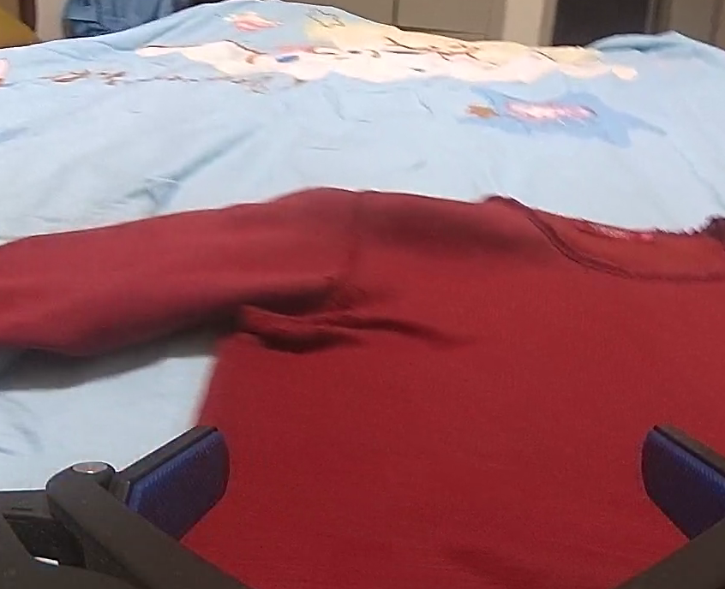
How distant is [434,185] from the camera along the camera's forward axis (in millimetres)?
503

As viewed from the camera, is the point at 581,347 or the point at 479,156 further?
the point at 479,156

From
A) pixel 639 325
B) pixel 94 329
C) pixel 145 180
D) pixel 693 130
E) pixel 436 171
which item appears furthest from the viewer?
pixel 693 130

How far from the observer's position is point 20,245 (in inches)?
12.96

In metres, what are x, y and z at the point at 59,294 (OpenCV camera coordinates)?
(-0.143, 0.001, 0.278)

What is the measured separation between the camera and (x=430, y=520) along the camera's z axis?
8.15 inches

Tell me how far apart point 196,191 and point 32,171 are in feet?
0.561

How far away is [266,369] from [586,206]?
0.312 metres

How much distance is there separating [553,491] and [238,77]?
849 mm

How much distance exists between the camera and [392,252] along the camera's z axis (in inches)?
14.22

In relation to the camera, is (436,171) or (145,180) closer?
(145,180)

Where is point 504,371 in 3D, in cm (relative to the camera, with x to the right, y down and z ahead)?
(6.4, 3.5, 28.5)

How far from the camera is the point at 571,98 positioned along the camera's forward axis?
0.856 meters

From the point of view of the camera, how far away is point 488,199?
1.353 feet

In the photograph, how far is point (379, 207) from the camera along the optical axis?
1.223 ft

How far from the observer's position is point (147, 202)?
427 mm

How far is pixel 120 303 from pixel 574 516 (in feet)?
0.689

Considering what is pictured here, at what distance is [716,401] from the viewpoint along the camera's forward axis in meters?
0.254

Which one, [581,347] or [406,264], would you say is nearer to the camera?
[581,347]

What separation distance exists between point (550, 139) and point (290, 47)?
0.753 meters

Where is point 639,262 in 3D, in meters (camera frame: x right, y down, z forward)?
(0.174, -0.020, 0.376)

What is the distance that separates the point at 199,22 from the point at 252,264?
1243 mm

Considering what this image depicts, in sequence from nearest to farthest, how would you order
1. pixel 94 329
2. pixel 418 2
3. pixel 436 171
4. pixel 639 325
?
pixel 94 329, pixel 639 325, pixel 436 171, pixel 418 2
